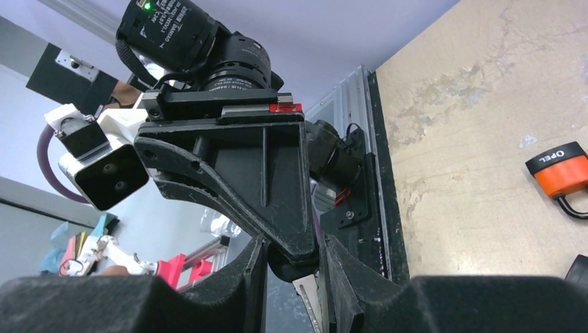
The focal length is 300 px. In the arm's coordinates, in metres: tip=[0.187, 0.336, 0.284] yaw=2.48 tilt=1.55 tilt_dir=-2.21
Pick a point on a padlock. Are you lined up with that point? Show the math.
Padlock: at (558, 166)
Going straight down, the gripper lands at: (295, 223)
Offset right in the picture: about 0.100 m
Offset up in the picture: about 0.114 m
Picture right, in the arm's axes = (cos(yaw), sin(yaw)) = (cos(2.48), sin(2.48)) = (-0.789, 0.614)
Picture up, in the arm's axes = (-sin(yaw), cos(yaw)) = (-0.614, -0.789)
Move = offset right * picture right + offset up * picture up = 0.100 * (-0.789, 0.614) + 0.114 * (-0.614, -0.789) = (-0.149, -0.029) m
New position = tip + move = (0.187, 0.336) + (-0.149, -0.029) = (0.038, 0.307) m
Length of the move = sqrt((-0.149)^2 + (-0.029)^2) = 0.152 m
Lined up (within 0.02 m)? 0.152 >= 0.02, so no
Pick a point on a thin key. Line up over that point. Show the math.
Thin key: at (305, 284)
Going straight down, the gripper lands at: (295, 223)
Offset right in the picture: about -0.013 m (measured in the arm's xy plane; from this camera angle, the point appears right of the landing spot)
Offset up in the picture: about -0.022 m
Picture right, in the arm's axes = (cos(yaw), sin(yaw)) = (cos(2.48), sin(2.48)) = (-0.789, 0.614)
Picture up, in the arm's axes = (-sin(yaw), cos(yaw)) = (-0.614, -0.789)
Move = offset right * picture right + offset up * picture up = -0.013 * (-0.789, 0.614) + (-0.022) * (-0.614, -0.789) = (0.024, 0.009) m
New position = tip + move = (0.187, 0.336) + (0.024, 0.009) = (0.211, 0.345) m
Length of the move = sqrt(0.024^2 + 0.009^2) = 0.026 m
Lined up before moving (within 0.02 m)? 0.026 >= 0.02, so no
